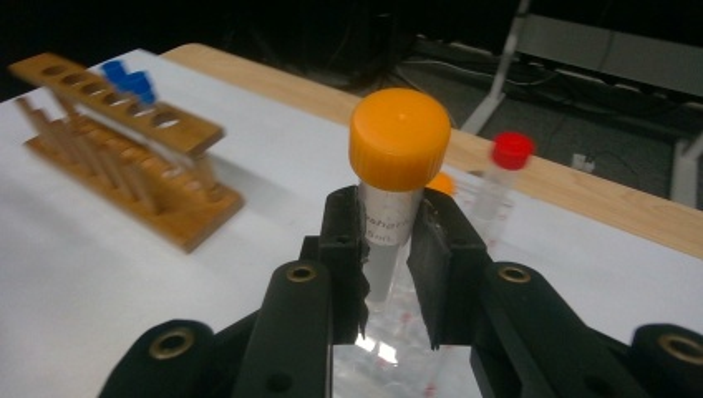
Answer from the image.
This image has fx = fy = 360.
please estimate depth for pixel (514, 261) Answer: 29.5 cm or so.
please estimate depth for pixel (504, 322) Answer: 6.0 cm or so.
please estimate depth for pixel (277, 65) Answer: 158.1 cm or so.
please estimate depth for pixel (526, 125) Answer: 154.3 cm or so.
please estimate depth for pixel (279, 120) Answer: 43.2 cm or so.
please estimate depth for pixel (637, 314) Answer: 26.4 cm or so.
